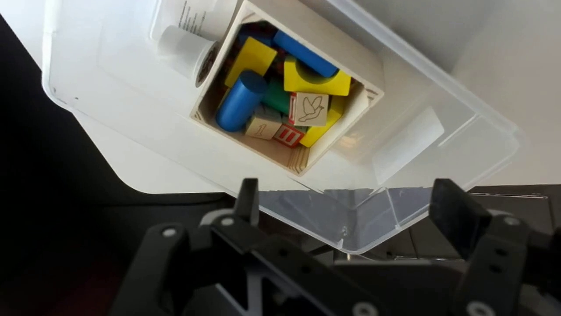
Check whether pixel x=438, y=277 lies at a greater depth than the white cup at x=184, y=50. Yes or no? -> no
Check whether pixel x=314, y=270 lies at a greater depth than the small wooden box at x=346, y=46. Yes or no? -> no
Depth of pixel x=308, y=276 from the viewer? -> 8 cm
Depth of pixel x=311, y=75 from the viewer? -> 30 cm
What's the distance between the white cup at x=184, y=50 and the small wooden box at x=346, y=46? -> 15 cm
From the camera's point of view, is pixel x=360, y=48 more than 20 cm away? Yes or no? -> yes
